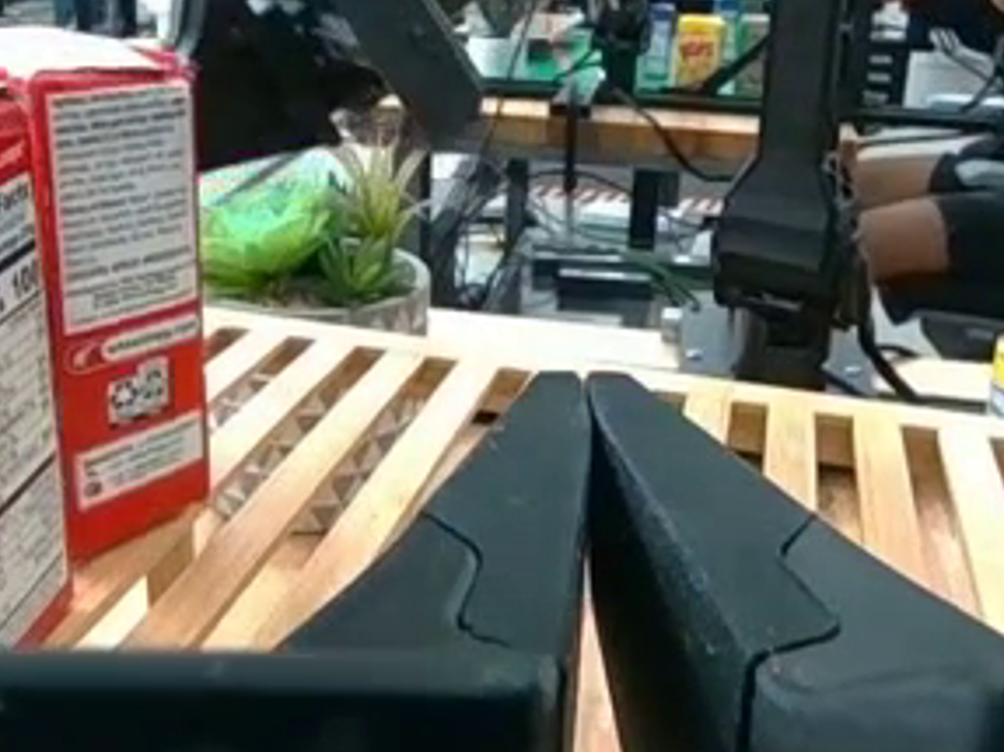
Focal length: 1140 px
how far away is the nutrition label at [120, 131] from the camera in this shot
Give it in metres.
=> 0.256 m
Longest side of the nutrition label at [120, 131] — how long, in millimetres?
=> 55 mm
